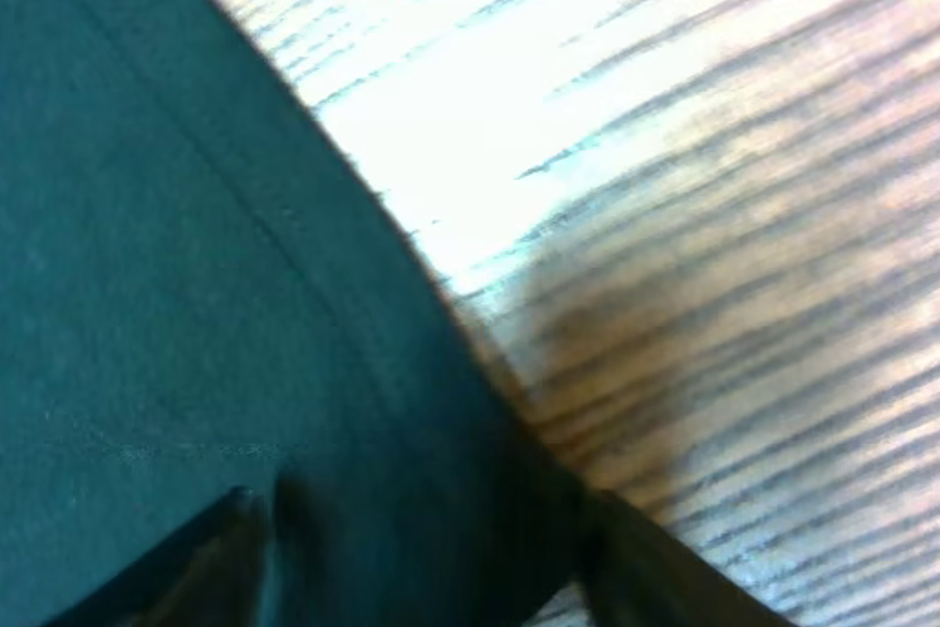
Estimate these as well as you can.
Input: As seen by the hand camera, should the hand move up or down to line up on the dark fabric at column 145, row 330?
Output: Up.
Input: Along the approach axis only, how far from the fingertips to the dark fabric at column 145, row 330?
Output: About 28 millimeters.
Input: How far apart sideways are the gripper tips and the dark fabric at column 145, row 330, and in what direction?
Output: Left by 52 millimeters.
